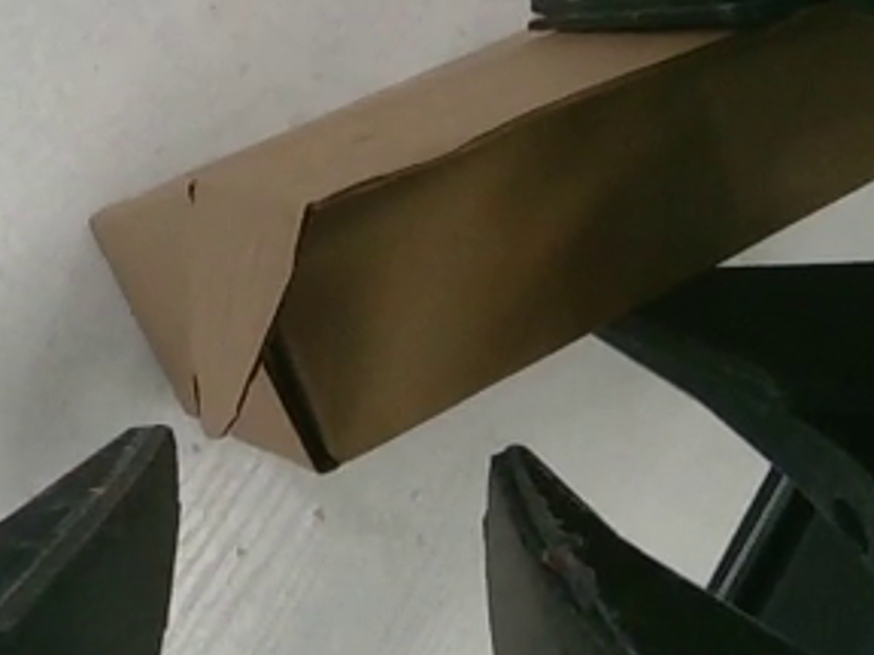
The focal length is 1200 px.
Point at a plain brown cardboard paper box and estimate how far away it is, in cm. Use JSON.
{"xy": [356, 271], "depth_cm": 17.8}
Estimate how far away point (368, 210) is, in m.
0.18
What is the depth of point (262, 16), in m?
0.28
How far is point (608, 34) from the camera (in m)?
0.19
